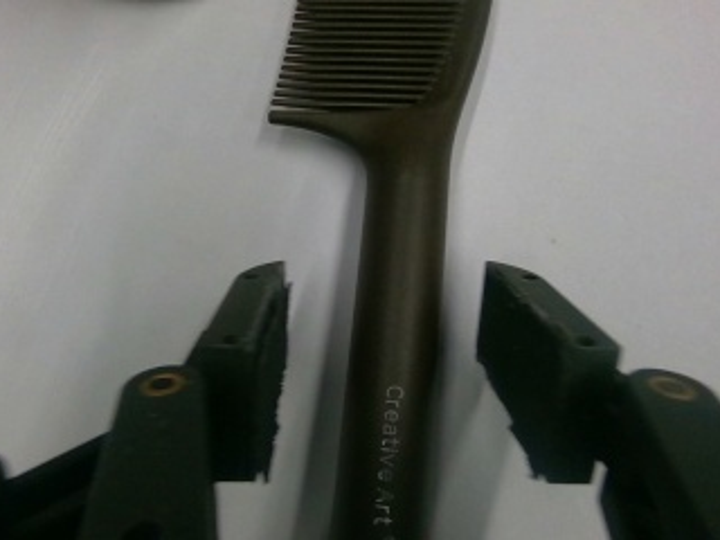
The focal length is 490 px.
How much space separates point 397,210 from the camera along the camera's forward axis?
108 millimetres

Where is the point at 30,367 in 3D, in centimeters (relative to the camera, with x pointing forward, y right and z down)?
(11.4, -7.9, 2.4)

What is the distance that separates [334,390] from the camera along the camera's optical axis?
113 millimetres

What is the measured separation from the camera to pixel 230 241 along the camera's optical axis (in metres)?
0.121

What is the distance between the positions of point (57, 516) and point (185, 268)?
0.070m

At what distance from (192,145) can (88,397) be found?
67 mm

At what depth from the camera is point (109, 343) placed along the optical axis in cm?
11.5

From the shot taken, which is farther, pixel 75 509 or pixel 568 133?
pixel 568 133

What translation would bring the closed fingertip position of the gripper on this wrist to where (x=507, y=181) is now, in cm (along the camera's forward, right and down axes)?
(1.1, 3.2, -3.0)

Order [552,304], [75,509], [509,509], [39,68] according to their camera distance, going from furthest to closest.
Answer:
1. [39,68]
2. [509,509]
3. [552,304]
4. [75,509]

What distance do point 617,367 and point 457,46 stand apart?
9.0 cm

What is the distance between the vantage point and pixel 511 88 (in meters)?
0.131

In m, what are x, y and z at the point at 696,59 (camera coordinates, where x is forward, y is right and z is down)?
(0.133, 0.090, -0.056)

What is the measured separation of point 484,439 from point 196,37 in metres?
0.129

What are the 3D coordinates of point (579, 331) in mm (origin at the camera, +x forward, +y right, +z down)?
(73, 32, 9)

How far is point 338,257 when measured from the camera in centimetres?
12.0

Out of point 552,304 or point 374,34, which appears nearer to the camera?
point 552,304

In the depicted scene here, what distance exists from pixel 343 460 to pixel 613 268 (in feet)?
0.259

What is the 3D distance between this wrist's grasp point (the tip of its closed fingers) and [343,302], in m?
0.010

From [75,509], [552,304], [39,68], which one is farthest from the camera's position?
[39,68]

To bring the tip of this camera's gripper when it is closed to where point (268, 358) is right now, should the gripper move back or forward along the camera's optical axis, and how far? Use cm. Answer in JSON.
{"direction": "back", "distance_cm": 3.4}

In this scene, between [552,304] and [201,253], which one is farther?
[201,253]

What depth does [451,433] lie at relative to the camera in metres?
0.112

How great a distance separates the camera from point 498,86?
0.131 metres

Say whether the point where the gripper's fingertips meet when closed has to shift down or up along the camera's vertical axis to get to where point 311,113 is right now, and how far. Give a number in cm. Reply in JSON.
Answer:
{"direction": "up", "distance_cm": 4.6}

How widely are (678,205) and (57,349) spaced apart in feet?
0.515

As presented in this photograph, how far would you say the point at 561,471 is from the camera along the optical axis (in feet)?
0.243
